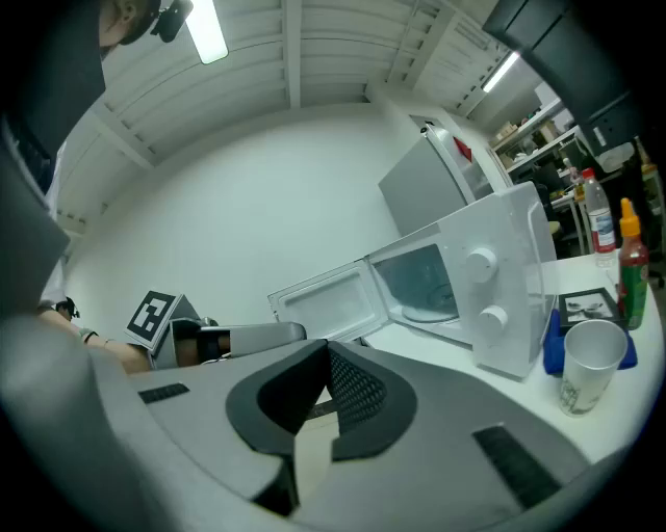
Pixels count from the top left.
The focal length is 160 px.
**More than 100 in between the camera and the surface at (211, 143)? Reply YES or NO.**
NO.

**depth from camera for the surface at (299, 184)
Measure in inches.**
Somewhere near 45.7 in.

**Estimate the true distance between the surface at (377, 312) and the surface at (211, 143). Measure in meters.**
I get 2.027 m.

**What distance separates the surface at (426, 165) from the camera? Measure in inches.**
About 28.5 in from the camera.

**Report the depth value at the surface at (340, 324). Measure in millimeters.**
506 mm or so.

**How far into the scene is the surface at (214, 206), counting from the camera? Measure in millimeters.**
Somewhere near 1057 mm.

